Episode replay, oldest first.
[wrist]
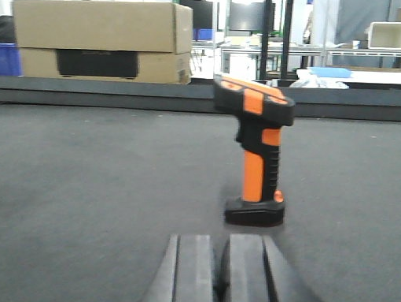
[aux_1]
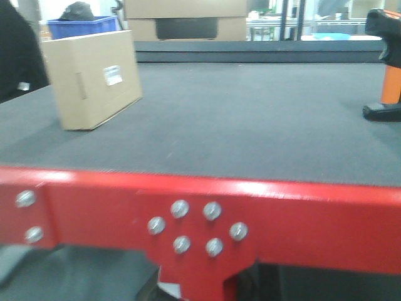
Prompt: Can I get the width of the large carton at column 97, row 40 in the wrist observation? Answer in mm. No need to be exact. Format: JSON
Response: {"answer_mm": 219}

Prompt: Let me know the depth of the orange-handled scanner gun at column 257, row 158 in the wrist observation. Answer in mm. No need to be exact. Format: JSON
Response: {"answer_mm": 474}

